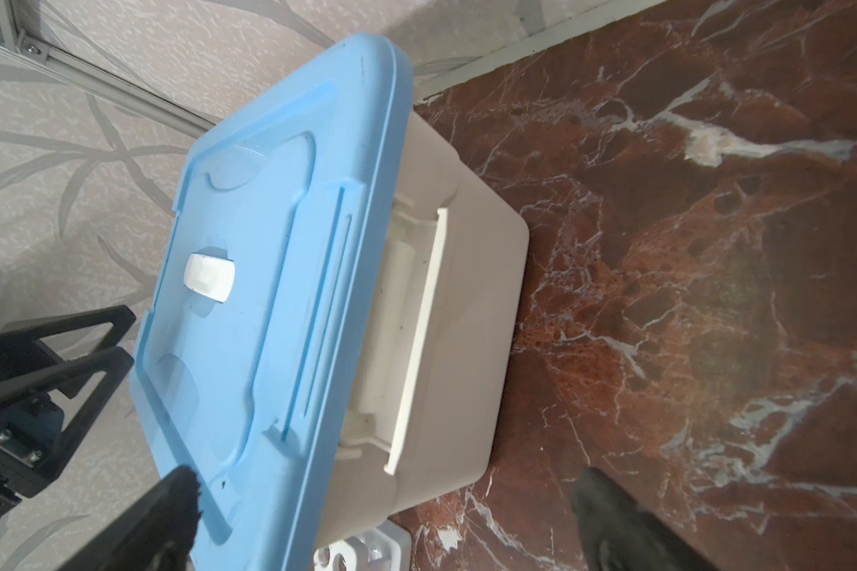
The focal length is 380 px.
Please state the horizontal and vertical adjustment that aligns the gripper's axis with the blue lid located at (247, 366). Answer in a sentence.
Aligning the claw with the blue lid located at (247, 366) in the gripper's frame takes 62 mm left and 34 mm down.
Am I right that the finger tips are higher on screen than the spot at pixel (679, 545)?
Yes.
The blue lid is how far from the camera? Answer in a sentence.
Judging by eye, the blue lid is 182 mm from the camera.
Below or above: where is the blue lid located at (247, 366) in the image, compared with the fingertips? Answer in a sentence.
In the image, the blue lid located at (247, 366) is above the fingertips.
